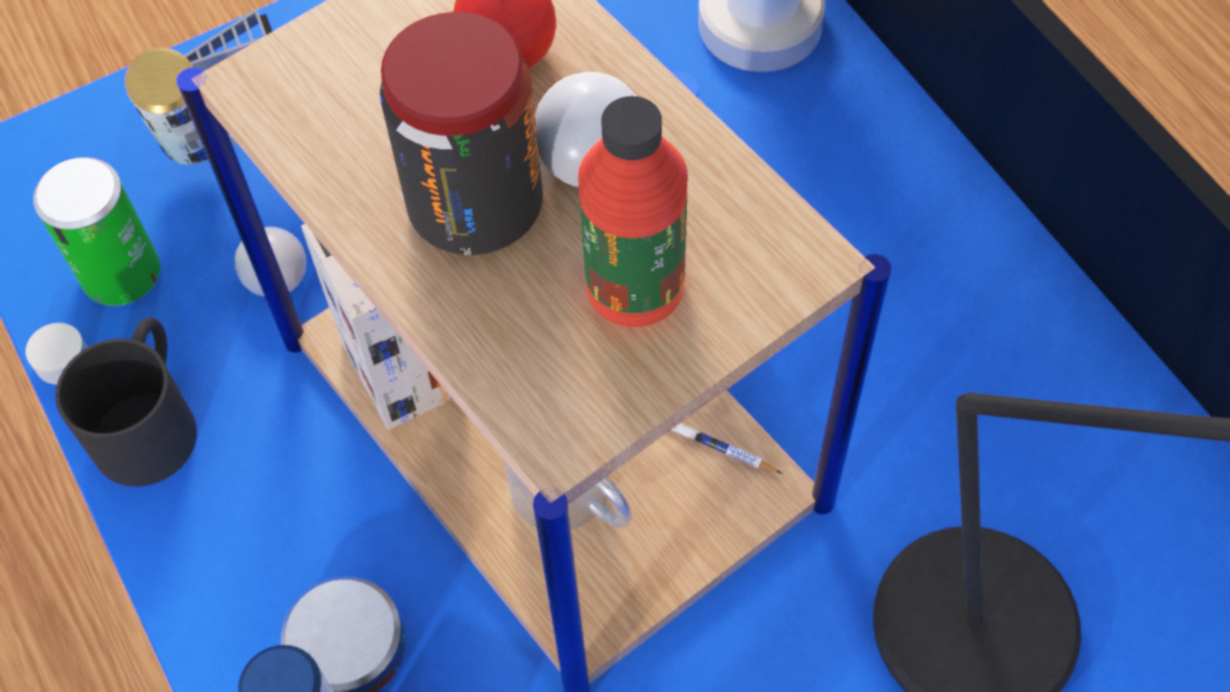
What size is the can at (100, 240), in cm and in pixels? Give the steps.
Real span ≈ 13.0 cm
Edges: (61, 162), (131, 302)
Apparent span = sqrt((131 - 61)^2 + (302 - 162)^2) = 157 px
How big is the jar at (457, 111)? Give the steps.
Real span ≈ 14.0 cm
Edges: (447, 13), (473, 253)
Apparent span = sqrt((473 - 447)^2 + (253 - 13)^2) = 241 px
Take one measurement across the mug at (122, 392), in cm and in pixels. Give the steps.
Real span ≈ 11.4 cm
Edges: (98, 343), (164, 479)
Apparent span = sqrt((164 - 98)^2 + (479 - 343)^2) = 151 px
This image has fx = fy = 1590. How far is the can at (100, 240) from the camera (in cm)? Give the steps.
Depth = focal length * real span / apparent span = 1590 * 13.0 / 157 = 131.7 cm
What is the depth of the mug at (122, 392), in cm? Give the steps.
Depth = focal length * real span / apparent span = 1590 * 11.4 / 151 = 120.0 cm
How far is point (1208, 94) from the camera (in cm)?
246.4
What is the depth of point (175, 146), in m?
1.283
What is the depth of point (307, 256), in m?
1.321
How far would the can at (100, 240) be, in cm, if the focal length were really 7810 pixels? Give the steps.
Depth = focal length * real span / apparent span = 7810 * 13.0 / 157 = 646.7 cm
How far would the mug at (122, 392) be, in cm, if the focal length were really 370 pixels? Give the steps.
Depth = focal length * real span / apparent span = 370 * 11.4 / 151 = 27.9 cm
